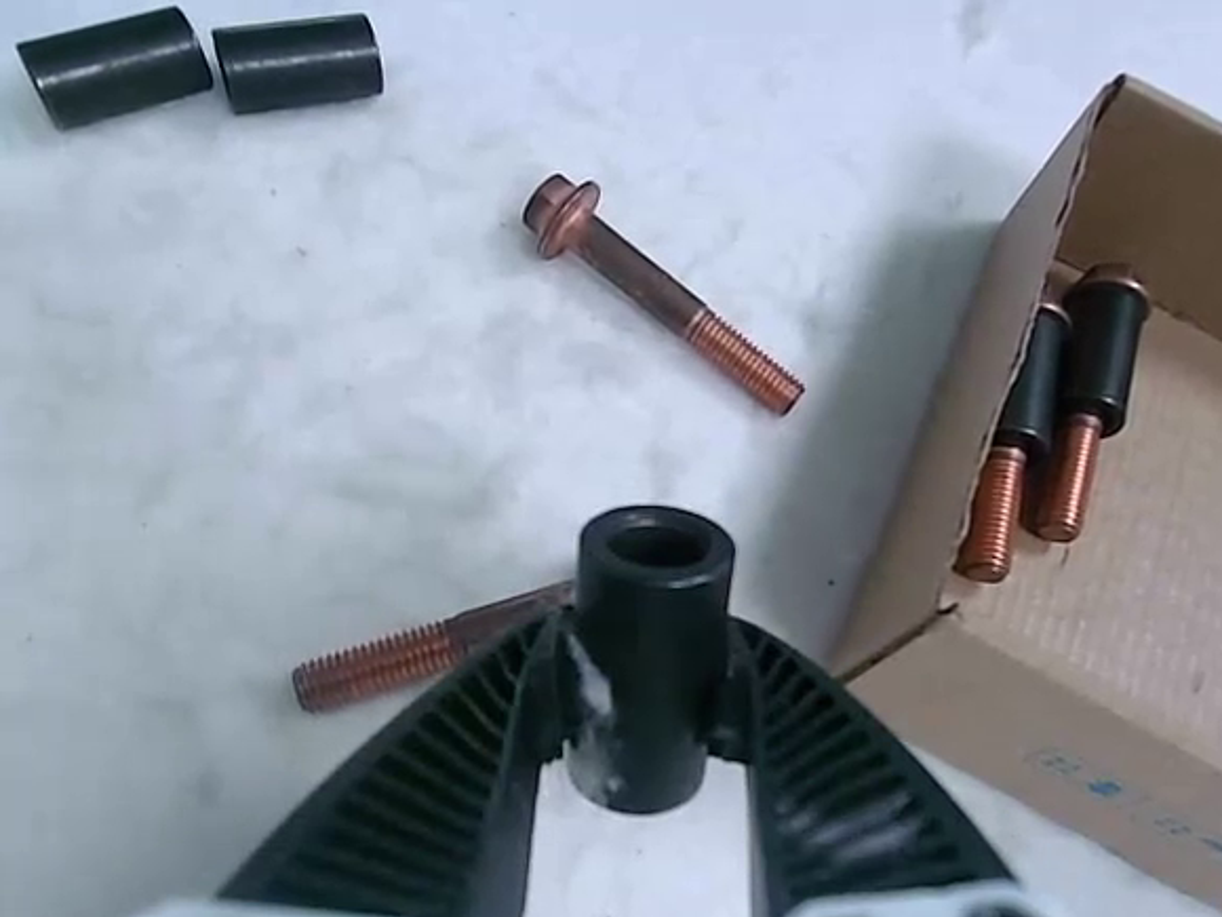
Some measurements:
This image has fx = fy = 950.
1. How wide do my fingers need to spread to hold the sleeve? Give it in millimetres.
21mm
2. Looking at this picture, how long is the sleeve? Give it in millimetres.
42mm
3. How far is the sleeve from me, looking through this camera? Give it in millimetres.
116mm
